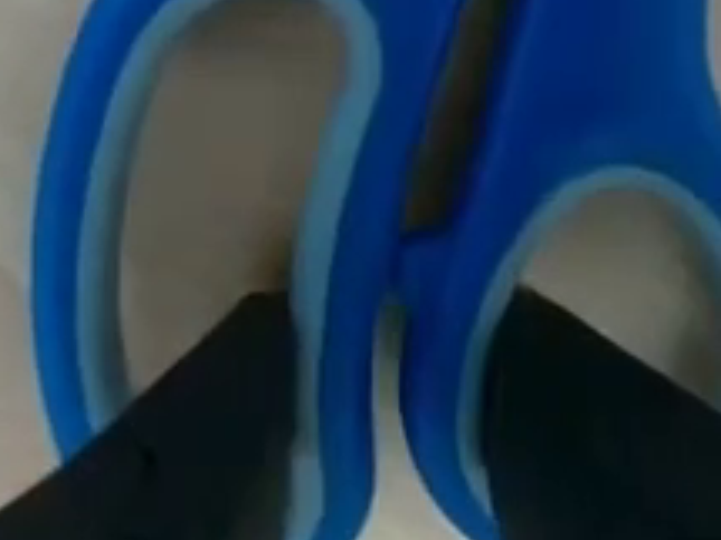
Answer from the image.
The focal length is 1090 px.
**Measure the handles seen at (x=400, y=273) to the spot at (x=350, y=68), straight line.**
Somewhere around 0.020 meters.

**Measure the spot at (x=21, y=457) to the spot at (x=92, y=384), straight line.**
Somewhere around 0.025 meters.

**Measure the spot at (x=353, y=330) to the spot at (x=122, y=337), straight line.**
Somewhere around 0.022 meters.

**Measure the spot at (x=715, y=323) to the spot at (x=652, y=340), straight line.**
Somewhere around 0.006 meters.

